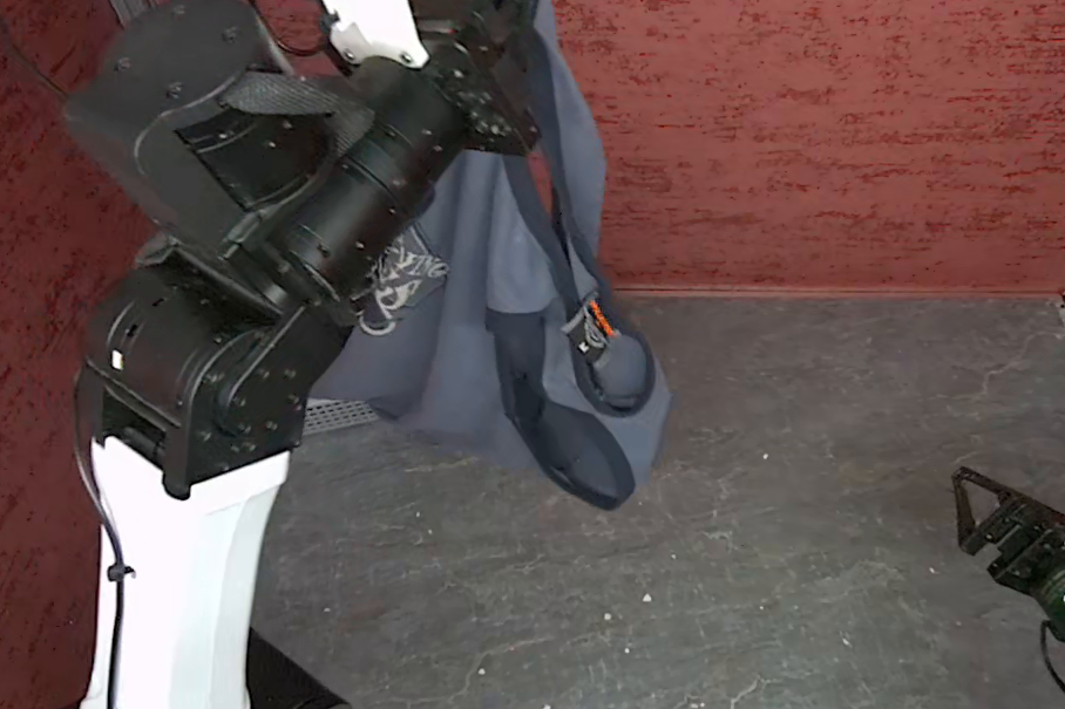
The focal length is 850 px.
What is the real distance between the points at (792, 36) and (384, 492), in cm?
72.2
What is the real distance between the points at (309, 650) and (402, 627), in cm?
9.7
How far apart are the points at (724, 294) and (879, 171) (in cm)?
28.2
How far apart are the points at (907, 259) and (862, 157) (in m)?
0.21
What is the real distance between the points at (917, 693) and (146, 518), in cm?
76.8
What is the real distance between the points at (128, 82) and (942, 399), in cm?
103.6
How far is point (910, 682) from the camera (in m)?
0.89
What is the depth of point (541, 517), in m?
1.01
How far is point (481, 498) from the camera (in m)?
1.02
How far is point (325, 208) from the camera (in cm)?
34.8
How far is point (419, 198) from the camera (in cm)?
37.8
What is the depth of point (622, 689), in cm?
88.1
